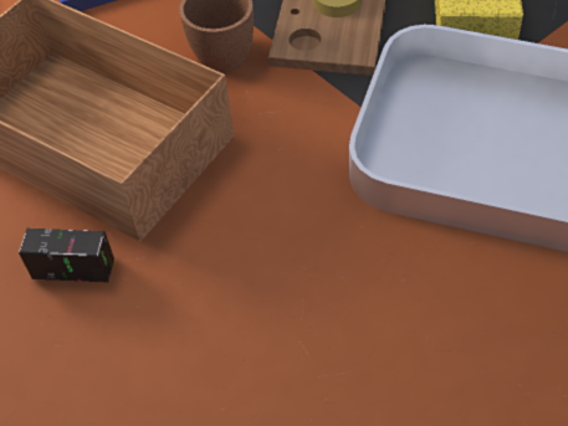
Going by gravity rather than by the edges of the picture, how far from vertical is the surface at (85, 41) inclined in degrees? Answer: 0
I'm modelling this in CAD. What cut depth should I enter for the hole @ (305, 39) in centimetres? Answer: 1
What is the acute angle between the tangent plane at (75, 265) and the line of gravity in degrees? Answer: 0
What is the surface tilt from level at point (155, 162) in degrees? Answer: 90
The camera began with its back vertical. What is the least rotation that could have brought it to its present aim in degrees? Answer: 53
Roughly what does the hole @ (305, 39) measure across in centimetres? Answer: 3
